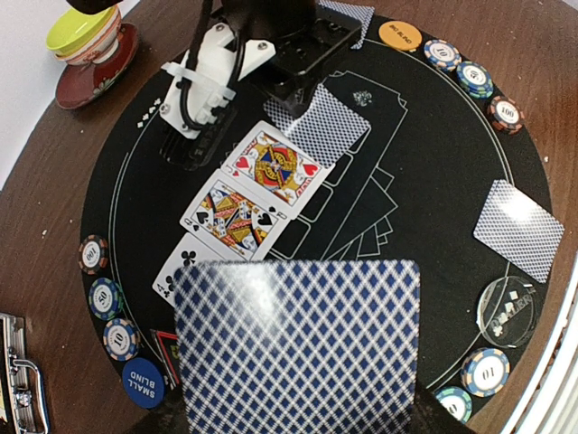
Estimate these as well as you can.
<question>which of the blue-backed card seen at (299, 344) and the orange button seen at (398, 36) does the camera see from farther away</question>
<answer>That would be the orange button.</answer>
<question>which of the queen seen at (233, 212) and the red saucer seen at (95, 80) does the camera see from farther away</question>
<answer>That would be the red saucer.</answer>
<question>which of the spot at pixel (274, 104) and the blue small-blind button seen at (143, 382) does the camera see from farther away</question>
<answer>That would be the spot at pixel (274, 104).</answer>
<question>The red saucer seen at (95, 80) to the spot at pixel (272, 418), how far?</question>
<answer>I'd say 46.3 centimeters.</answer>
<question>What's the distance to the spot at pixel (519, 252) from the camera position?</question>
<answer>Depth: 21.4 centimeters.</answer>
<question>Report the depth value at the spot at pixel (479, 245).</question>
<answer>22.3 centimeters, roughly.</answer>
